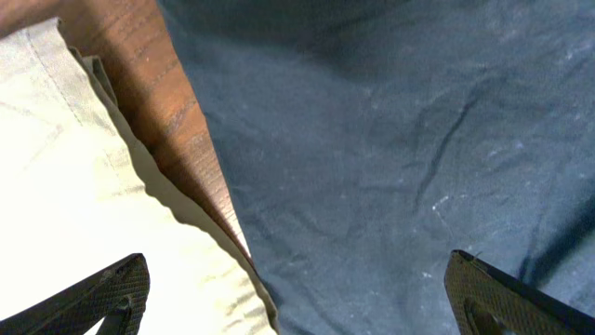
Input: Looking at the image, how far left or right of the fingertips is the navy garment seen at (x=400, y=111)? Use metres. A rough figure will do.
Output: Laterally, the navy garment seen at (x=400, y=111) lies away from the gripper tips by 0.06 metres to the right.
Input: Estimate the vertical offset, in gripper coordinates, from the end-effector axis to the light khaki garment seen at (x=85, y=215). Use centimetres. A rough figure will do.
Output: The up/down offset of the light khaki garment seen at (x=85, y=215) from the tool axis, in the end effector's frame, is 5 centimetres down.
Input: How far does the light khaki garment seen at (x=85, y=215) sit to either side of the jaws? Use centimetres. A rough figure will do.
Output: The side offset from the fingertips to the light khaki garment seen at (x=85, y=215) works out to 15 centimetres to the left.
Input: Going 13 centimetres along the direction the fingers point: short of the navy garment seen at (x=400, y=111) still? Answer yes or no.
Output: no
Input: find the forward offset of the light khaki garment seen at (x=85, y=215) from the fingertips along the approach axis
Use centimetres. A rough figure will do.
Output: Along where the gripper points, the separation between its tips and the light khaki garment seen at (x=85, y=215) is 11 centimetres.
